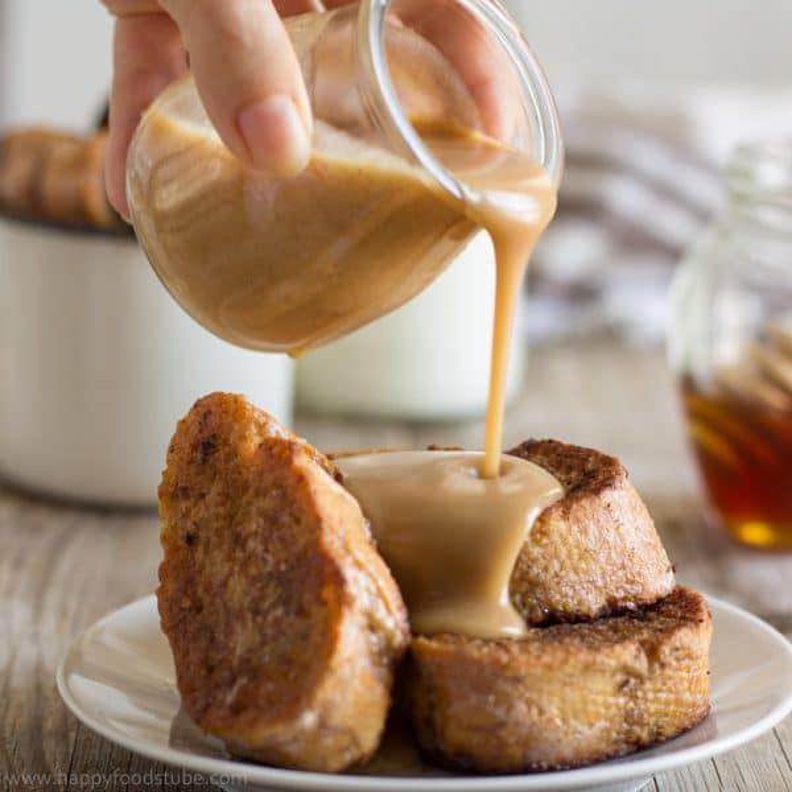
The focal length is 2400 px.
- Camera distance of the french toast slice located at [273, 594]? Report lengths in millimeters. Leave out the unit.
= 551
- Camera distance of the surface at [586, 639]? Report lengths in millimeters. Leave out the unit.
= 565
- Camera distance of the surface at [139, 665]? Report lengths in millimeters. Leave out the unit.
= 620
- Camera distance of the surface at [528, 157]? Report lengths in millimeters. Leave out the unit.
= 610
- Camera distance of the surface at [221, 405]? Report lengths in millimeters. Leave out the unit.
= 594
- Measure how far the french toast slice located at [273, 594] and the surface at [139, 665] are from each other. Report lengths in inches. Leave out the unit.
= 3.2
